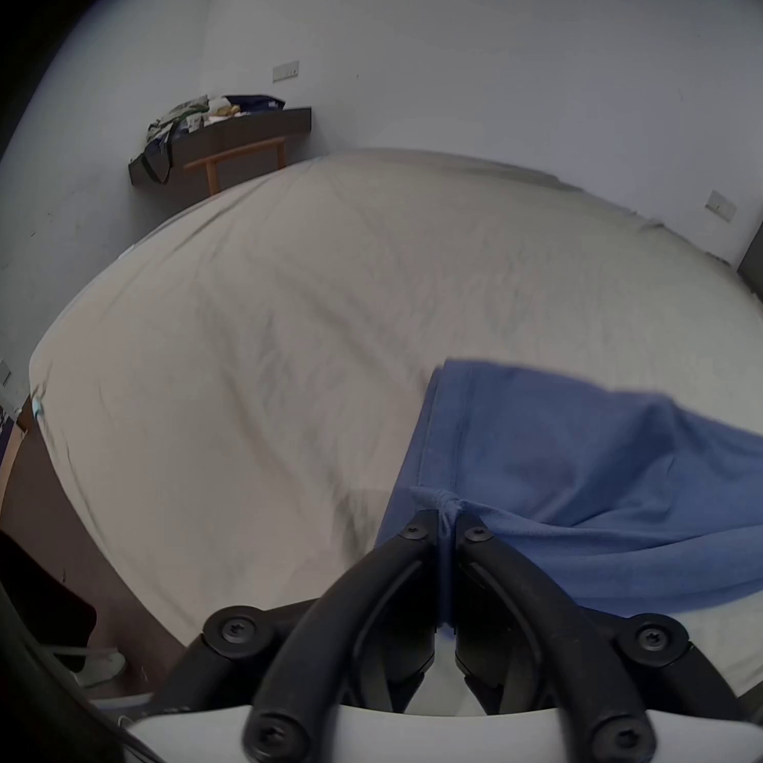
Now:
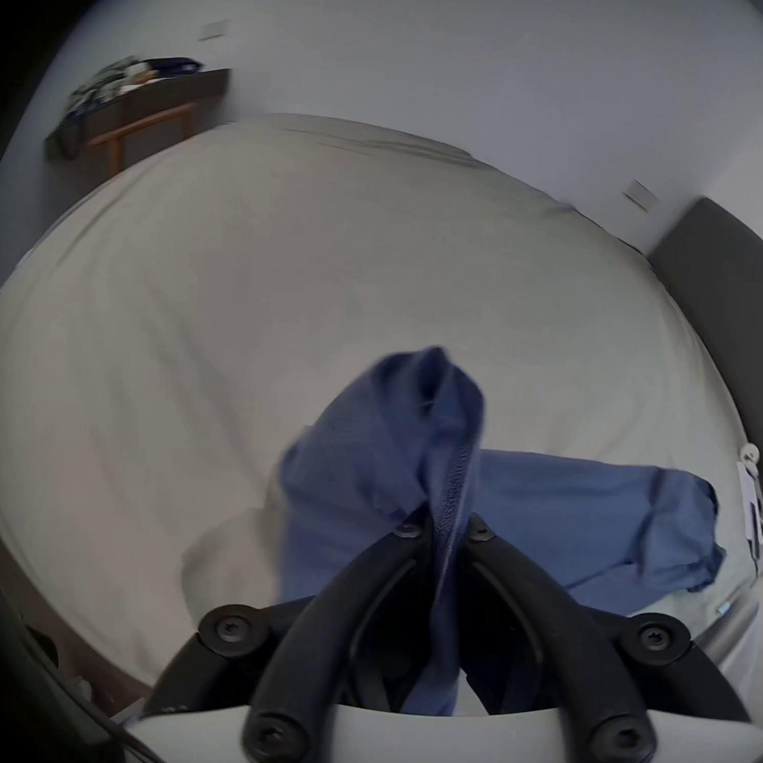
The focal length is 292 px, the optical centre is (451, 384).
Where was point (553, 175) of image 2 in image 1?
[638, 193]
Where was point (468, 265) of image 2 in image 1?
[599, 268]
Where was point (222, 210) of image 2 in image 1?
[353, 215]
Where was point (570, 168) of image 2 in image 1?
[652, 185]
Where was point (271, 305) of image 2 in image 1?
[434, 286]
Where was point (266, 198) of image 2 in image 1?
[394, 208]
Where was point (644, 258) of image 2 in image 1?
[734, 271]
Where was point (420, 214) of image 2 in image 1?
[541, 226]
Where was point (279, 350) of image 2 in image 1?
[454, 322]
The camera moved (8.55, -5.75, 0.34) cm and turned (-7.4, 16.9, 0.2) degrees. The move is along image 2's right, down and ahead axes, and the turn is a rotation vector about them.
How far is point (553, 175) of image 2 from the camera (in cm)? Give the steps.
In image 1: (638, 193)
Lens distortion: too large to triangulate
Estimated depth: about 101.0 cm
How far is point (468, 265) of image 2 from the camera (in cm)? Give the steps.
In image 1: (599, 268)
Lens distortion: too large to triangulate
Estimated depth: about 43.4 cm
